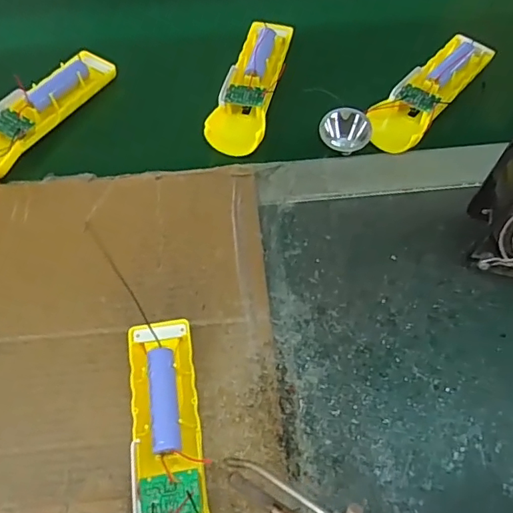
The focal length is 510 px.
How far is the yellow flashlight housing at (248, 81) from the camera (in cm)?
45.9
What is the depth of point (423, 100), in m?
0.435
